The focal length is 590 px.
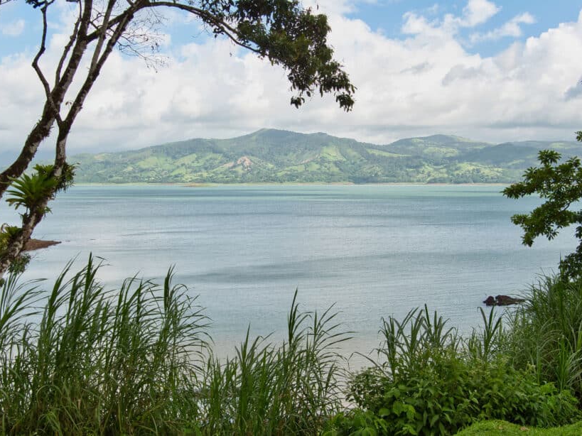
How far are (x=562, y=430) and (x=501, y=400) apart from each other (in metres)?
0.60

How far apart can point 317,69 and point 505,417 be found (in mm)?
4620

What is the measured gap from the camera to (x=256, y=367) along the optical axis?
4.51 m

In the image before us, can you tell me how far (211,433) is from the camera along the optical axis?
4.10 m

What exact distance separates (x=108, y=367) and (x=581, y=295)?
4876 mm

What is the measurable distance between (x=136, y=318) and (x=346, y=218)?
6646 cm

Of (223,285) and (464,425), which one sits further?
(223,285)

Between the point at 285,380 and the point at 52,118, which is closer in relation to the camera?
the point at 285,380

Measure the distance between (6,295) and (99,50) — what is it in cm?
288

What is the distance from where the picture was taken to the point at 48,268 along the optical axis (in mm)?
29310

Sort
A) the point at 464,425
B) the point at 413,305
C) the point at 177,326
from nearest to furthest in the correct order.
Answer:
the point at 464,425 → the point at 177,326 → the point at 413,305

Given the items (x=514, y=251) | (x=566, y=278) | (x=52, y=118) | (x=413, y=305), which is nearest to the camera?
(x=52, y=118)

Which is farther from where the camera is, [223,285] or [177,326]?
[223,285]

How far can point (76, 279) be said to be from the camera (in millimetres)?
4405

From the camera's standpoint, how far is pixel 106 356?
433 cm

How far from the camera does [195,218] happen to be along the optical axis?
2818 inches

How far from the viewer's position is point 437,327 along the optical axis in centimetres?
499

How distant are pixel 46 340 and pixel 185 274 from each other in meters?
24.9

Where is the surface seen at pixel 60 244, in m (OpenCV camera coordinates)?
(-15.69, 1.81, 40.40)

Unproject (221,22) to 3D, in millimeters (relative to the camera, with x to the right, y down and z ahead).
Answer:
(-874, -2459, 7444)

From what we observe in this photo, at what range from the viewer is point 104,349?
14.3ft

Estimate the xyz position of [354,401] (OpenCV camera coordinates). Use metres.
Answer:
(0.55, 1.58, 5.09)

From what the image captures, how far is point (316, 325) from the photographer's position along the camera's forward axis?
196 inches
